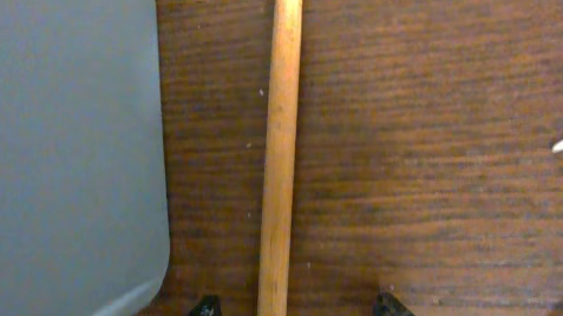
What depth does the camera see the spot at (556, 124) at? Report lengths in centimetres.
Roughly 9.0 centimetres from the viewpoint.
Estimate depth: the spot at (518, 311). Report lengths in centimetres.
Close to 8.9 centimetres.
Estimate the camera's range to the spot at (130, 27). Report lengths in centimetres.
That's 10.7 centimetres.
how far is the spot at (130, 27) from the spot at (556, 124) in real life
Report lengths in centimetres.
Estimated: 11.2 centimetres.
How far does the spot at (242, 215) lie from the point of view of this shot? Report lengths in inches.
About 4.3 inches from the camera.
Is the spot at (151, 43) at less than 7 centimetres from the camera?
no
